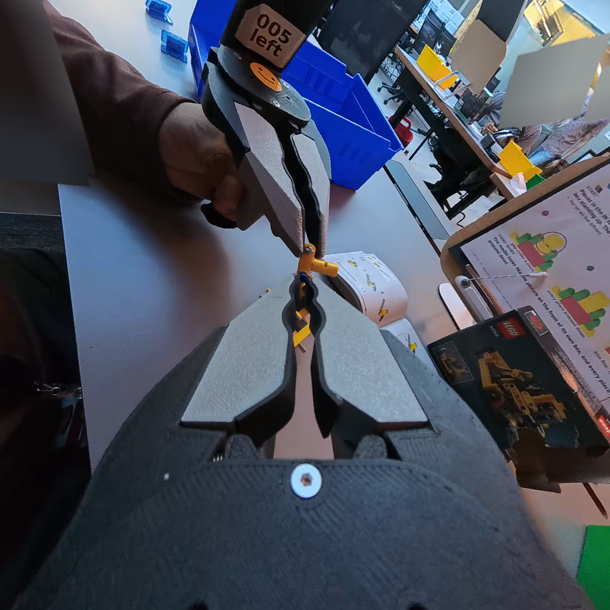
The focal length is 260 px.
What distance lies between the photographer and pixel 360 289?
1.021ft

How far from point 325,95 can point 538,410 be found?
60.1cm

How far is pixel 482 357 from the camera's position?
0.314 meters

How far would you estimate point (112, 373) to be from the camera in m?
0.180

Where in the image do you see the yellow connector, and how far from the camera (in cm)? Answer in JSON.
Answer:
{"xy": [313, 262], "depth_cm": 15.2}

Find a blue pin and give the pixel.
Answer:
(302, 279)

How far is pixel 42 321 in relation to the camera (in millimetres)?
255

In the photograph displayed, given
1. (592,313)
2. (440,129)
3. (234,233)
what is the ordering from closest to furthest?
(234,233) → (592,313) → (440,129)

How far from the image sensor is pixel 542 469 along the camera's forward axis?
0.286 m

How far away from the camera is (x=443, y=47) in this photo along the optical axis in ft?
11.628

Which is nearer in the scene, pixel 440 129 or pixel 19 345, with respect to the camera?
pixel 19 345

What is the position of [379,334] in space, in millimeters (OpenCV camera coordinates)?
(28, 11, 94)

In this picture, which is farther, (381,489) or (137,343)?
(137,343)

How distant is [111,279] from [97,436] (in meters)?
0.116

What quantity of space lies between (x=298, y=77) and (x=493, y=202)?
163.43 inches

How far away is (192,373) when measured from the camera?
0.077 meters

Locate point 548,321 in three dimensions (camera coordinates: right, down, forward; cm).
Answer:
(31.7, 2.1, 33.4)

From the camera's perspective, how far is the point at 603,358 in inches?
12.19

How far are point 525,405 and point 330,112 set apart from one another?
41.9cm
